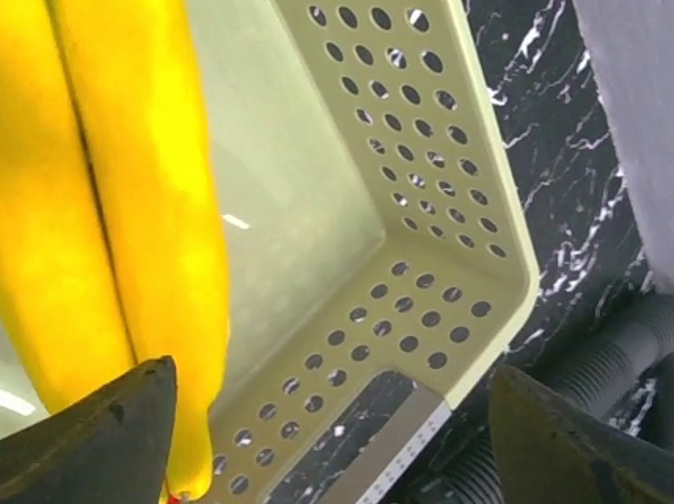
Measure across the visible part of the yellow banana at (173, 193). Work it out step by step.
Real size ≈ 3.2 cm
Edges: (103, 210), (213, 184)
Size in the image = √((213 − 103)² + (210 − 184)²) = 113 px
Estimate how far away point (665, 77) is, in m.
0.374
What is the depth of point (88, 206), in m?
0.191
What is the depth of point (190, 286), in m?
0.207
